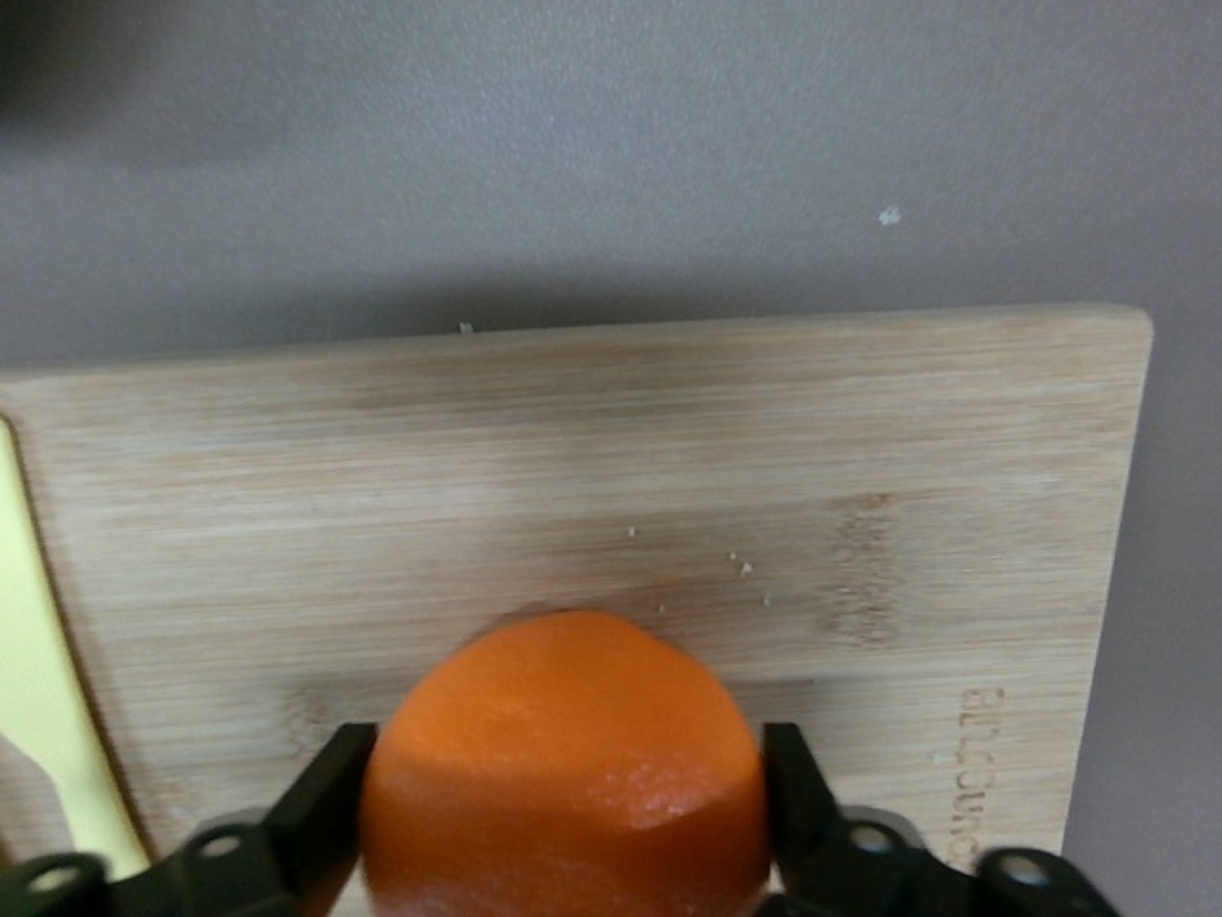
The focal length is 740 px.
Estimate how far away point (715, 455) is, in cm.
14.8
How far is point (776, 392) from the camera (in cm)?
14.5
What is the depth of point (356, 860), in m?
0.14
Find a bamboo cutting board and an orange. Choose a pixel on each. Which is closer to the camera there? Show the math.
Bamboo cutting board: pixel (860, 511), depth ≈ 15.3 cm
Orange: pixel (569, 768), depth ≈ 11.7 cm
Depths: 11.7 < 15.3
Closer to the camera: orange
